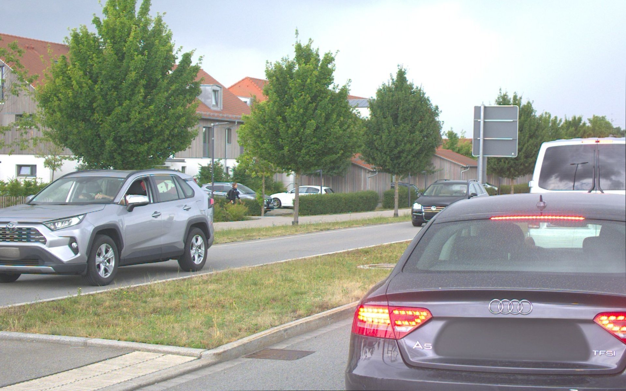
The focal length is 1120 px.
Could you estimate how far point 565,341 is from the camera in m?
4.74

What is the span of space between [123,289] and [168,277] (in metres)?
1.86

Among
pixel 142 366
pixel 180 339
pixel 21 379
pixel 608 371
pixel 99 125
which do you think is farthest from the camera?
pixel 99 125

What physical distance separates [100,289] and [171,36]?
53.2 ft

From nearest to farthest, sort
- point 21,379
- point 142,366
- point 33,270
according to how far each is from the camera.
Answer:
1. point 21,379
2. point 142,366
3. point 33,270

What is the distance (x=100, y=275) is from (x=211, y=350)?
20.3ft

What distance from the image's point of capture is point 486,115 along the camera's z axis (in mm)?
62593

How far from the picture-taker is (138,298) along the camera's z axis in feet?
42.5

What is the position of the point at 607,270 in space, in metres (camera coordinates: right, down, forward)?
(1.28, 0.34, 4.84)

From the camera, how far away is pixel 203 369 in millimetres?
8810

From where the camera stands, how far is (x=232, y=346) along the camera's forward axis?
9625mm

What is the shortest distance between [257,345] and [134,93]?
66.3ft

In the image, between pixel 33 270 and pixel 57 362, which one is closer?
pixel 57 362

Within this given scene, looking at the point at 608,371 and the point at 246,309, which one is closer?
the point at 608,371

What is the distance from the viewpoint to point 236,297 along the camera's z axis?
1306 centimetres

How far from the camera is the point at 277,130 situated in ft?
133

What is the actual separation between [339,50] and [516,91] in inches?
1372

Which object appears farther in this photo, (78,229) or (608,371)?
(78,229)

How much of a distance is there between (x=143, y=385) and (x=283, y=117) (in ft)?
107

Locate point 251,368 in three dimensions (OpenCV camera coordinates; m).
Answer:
(-0.48, 1.43, 9.06)

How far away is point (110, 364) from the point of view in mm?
8987

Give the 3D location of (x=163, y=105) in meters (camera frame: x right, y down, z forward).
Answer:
(-3.86, -2.25, 29.23)

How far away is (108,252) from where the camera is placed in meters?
15.3
